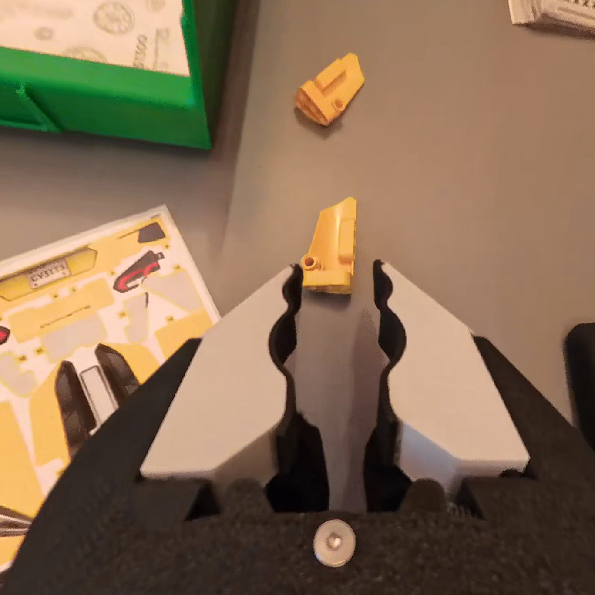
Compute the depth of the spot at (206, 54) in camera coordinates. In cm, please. 13.9 cm
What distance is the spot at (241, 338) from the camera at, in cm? 9.6 cm
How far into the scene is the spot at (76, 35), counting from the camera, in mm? 181 mm
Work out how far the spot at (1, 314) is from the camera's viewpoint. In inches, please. 6.6 in
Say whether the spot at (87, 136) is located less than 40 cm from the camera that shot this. Yes
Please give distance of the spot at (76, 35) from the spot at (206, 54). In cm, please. 8.6 cm
